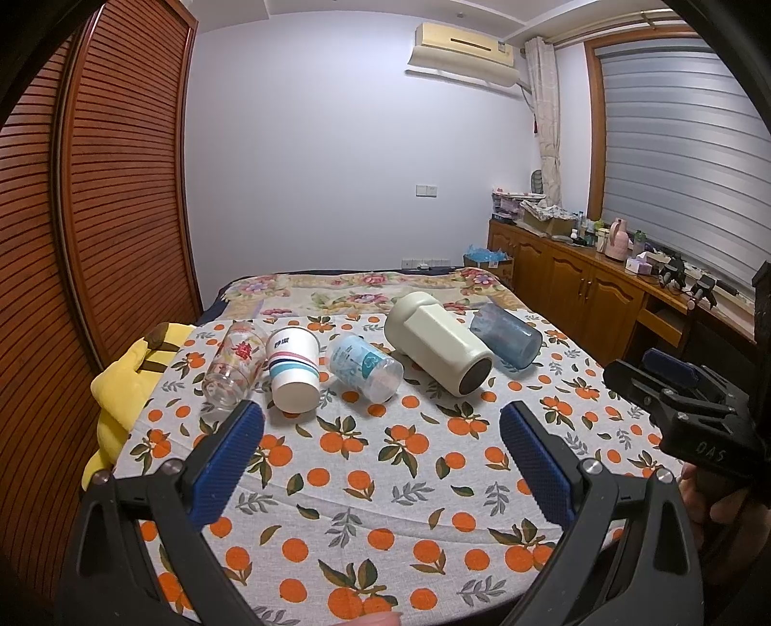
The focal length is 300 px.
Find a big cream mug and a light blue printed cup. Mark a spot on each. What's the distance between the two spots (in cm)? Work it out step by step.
Big cream mug: pixel (441, 349), depth ≈ 32.9 cm
Light blue printed cup: pixel (363, 367), depth ≈ 31.3 cm
Difference in the image plane ≈ 8.8 cm
Depth difference = 32.9 - 31.3 = 1.6 cm
Total distance = √(difference in the image plane² + depth difference²) = √(8.8² + 1.6²) = 8.9 cm
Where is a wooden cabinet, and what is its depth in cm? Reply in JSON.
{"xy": [593, 294], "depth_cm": 130.4}
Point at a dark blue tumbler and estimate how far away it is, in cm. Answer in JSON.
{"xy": [506, 340], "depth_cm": 38.8}
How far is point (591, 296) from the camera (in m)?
1.320
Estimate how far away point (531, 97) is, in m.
1.825
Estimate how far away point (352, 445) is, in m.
0.271
